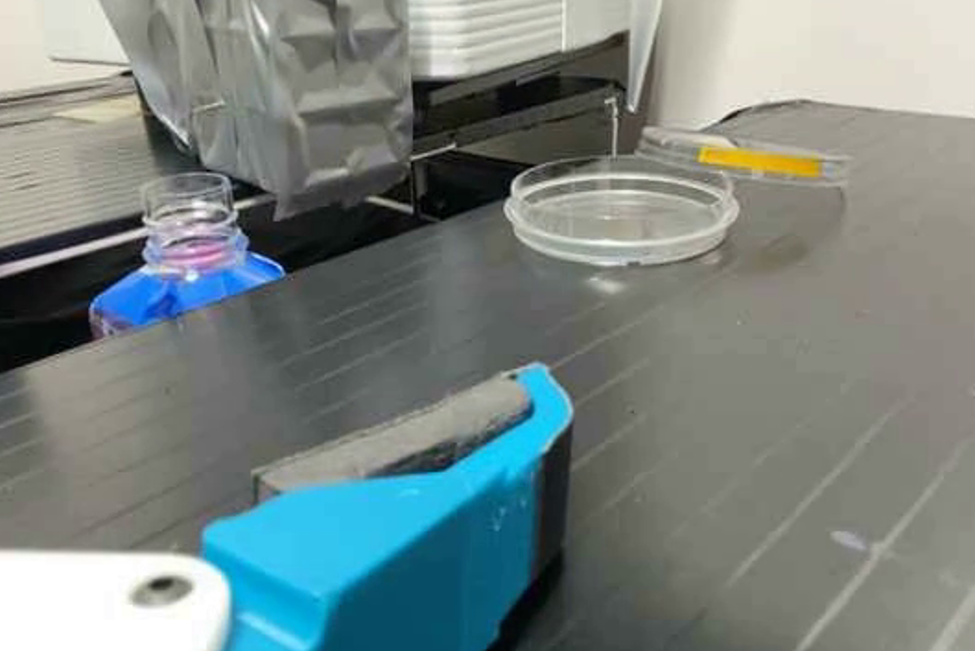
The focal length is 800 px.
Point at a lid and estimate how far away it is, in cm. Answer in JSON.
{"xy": [594, 211], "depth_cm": 34.2}
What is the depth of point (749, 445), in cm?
18.7
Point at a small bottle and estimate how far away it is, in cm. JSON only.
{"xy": [201, 262], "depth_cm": 31.5}
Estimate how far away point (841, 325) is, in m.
0.243
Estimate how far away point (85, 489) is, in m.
0.187
